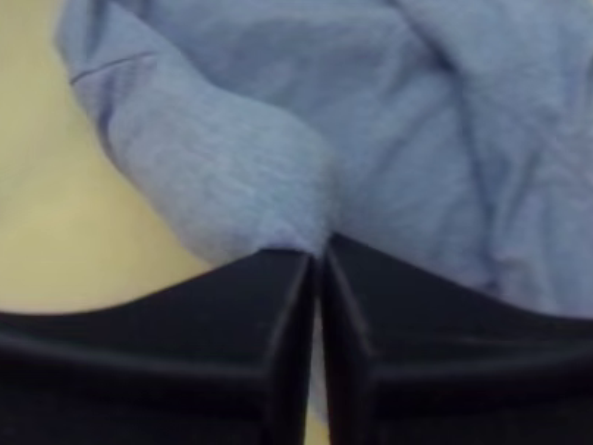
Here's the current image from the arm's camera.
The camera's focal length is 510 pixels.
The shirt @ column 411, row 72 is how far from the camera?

10.3 inches

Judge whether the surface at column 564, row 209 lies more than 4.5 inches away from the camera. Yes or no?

yes

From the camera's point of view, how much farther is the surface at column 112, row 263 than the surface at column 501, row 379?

8.9 inches

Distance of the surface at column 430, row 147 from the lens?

10.2 inches

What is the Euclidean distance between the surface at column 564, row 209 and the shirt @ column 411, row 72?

4.5 inches

